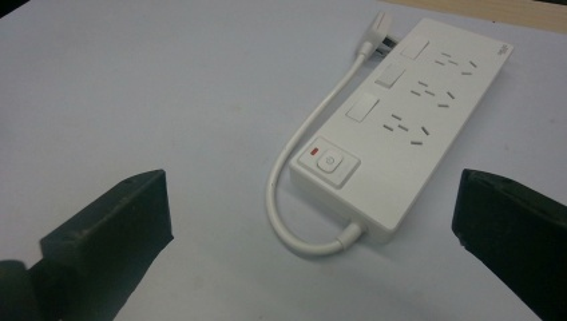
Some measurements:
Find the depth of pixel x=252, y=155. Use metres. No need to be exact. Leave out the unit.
0.25

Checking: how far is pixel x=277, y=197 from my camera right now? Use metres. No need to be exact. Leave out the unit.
0.23

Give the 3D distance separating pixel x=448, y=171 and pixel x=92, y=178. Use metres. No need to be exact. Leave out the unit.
0.30

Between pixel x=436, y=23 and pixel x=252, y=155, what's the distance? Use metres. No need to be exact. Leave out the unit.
0.22

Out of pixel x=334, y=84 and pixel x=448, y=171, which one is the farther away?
pixel x=334, y=84

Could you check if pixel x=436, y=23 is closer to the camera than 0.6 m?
Yes.

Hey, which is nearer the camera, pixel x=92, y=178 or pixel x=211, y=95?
pixel x=92, y=178

